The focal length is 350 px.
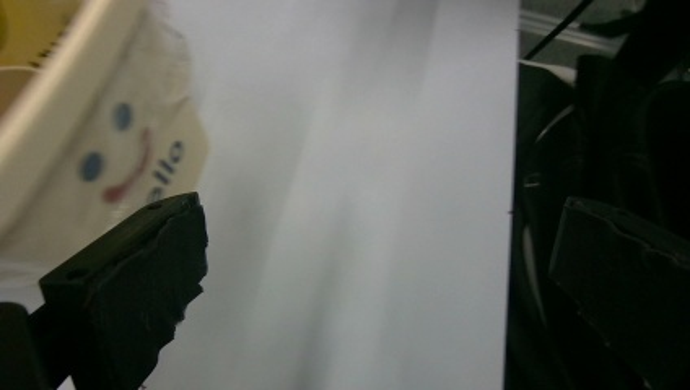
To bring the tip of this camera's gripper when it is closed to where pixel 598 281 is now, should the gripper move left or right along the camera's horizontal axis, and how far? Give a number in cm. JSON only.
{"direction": "right", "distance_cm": 4.5}

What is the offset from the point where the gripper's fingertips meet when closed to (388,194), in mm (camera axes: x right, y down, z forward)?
(24, -8, 160)

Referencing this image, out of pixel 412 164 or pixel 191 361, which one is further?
pixel 412 164

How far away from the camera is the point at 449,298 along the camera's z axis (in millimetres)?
245

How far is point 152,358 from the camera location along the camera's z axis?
0.068 m

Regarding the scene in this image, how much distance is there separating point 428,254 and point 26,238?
22.1 cm

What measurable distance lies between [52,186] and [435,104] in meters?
0.270

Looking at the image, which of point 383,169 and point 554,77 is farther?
point 554,77

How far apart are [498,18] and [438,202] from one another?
0.219 meters

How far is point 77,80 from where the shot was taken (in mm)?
132

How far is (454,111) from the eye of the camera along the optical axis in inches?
12.13

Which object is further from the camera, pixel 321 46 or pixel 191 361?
pixel 321 46

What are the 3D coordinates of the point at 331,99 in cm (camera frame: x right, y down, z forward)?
(-1.2, -8.3, 30.6)

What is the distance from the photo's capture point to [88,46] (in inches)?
5.28

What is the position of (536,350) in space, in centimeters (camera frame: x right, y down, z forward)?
(13.3, 10.8, 24.4)

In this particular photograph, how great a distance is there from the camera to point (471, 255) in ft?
0.845

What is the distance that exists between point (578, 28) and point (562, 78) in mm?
1130

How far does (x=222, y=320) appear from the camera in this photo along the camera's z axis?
0.231 metres

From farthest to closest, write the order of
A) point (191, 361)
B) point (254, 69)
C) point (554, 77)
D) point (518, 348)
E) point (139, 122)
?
1. point (554, 77)
2. point (254, 69)
3. point (518, 348)
4. point (191, 361)
5. point (139, 122)

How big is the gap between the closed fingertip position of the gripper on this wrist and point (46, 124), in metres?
0.121

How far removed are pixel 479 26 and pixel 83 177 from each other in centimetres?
35.5

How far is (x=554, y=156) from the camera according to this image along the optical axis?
11.75 inches

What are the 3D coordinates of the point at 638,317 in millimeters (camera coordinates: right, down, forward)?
(56, 23, 67)

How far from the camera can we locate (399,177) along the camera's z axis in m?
0.280

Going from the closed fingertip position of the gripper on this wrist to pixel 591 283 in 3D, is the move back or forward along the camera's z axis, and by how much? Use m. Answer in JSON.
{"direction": "back", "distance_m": 0.036}

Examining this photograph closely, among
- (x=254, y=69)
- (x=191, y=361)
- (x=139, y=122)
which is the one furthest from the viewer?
(x=254, y=69)

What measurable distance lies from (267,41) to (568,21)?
18.20 inches
